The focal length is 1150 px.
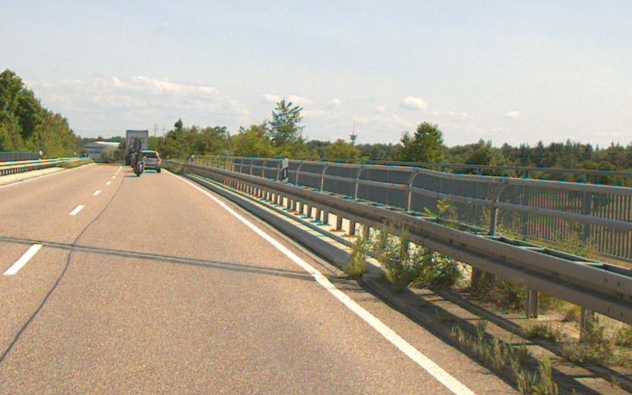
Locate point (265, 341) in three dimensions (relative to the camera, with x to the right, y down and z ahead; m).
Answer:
(-0.43, 1.15, 9.71)

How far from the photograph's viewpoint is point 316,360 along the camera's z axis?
9.06 metres

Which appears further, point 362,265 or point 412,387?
point 362,265

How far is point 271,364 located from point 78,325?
7.51 ft

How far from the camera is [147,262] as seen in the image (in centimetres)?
1583

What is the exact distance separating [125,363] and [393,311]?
388cm

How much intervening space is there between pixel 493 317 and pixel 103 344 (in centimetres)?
374

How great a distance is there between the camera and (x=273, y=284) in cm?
1379

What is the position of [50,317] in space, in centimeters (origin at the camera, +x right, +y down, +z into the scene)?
(-249, 108, 1066)

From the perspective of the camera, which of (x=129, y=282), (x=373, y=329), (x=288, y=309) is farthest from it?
(x=129, y=282)

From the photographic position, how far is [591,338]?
8.66 meters

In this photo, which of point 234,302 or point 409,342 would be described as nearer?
point 409,342

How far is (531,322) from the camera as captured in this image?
10.5 m

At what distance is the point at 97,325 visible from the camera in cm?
1031

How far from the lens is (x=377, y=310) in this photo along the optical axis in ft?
38.7

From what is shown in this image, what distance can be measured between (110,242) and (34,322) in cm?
844

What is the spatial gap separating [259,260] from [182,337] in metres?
6.70

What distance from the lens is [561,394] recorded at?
7.53 meters

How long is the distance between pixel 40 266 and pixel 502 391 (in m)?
8.64

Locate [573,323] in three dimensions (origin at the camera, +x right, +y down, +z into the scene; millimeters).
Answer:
(2265, 1059, 10600)

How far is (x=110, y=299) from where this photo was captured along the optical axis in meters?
12.0

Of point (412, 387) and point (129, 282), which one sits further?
point (129, 282)

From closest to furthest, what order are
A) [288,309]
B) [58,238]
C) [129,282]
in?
[288,309] < [129,282] < [58,238]
